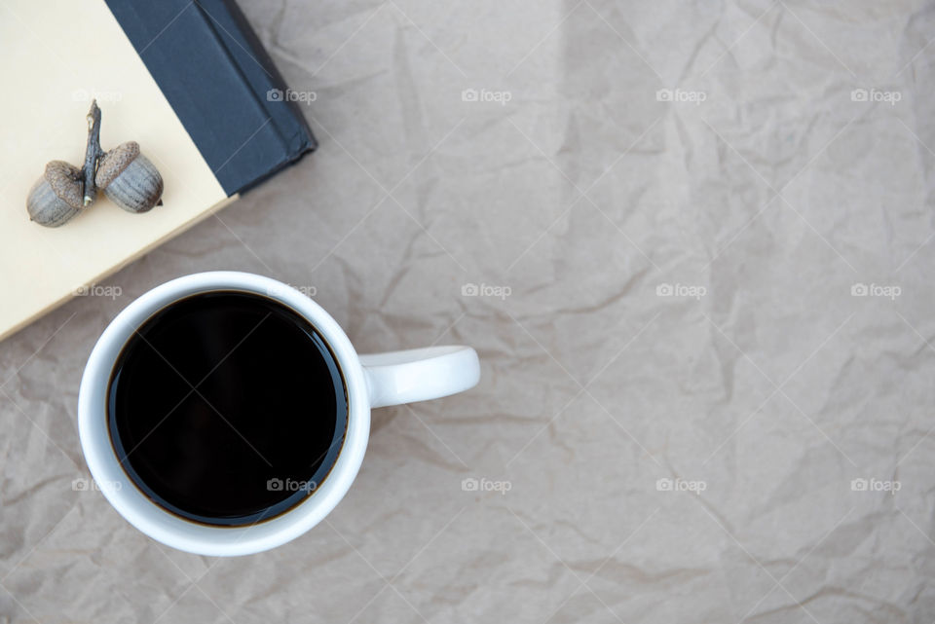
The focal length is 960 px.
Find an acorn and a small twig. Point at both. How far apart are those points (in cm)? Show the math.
Acorn: pixel (130, 178), depth ≈ 32.2 cm
Small twig: pixel (92, 153), depth ≈ 32.8 cm
Difference across the image ≈ 1.8 cm
Depth difference = 32.8 - 32.2 = 0.6 cm
Total distance = √(difference across the image² + depth difference²) = √(1.8² + 0.6²) = 1.9 cm
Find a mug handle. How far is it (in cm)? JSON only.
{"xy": [419, 374], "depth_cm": 27.2}
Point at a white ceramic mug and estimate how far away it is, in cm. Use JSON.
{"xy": [358, 385], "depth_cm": 26.1}
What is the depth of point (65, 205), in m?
0.324
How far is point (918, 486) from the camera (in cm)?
37.9
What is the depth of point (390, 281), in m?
0.367
